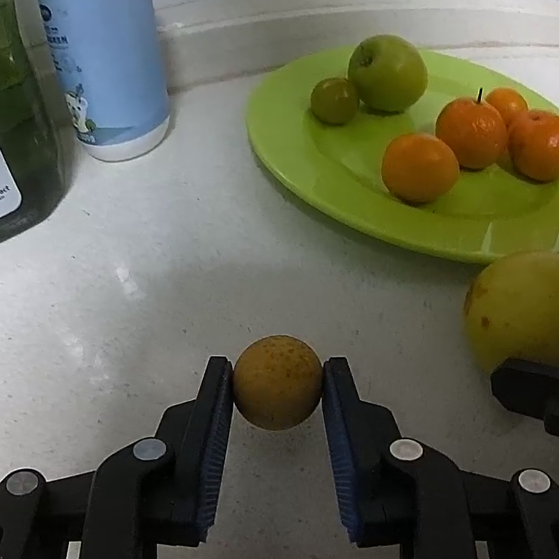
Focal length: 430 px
Prompt: In a horizontally flipped copy of this image, which side of the small fruit at pixel (419, 163) would the yellowish fruit at pixel (279, 371) be on, right or left?
Response: right

Prompt: If the robot exchanged the positions of the yellowish fruit at pixel (279, 371) and the small fruit at pixel (419, 163), would the small fruit at pixel (419, 163) appear on the left or right of the yellowish fruit at pixel (279, 371)?
Response: left

